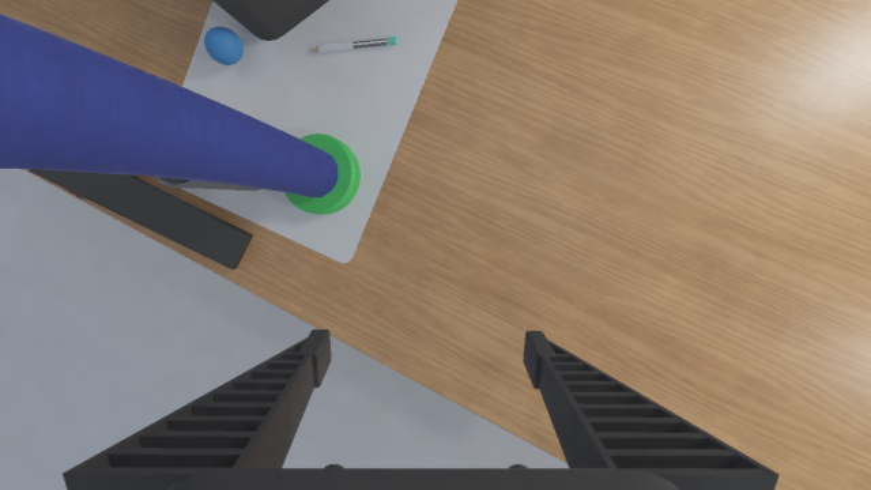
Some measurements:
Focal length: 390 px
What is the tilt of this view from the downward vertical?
around 9°
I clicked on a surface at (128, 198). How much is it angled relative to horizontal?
around 15°
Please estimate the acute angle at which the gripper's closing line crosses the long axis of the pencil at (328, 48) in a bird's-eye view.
around 2°
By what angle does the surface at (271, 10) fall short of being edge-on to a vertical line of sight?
around 0°
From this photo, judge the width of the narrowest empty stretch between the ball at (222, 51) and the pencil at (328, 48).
around 3.1 inches
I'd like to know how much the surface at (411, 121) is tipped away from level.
around 1°
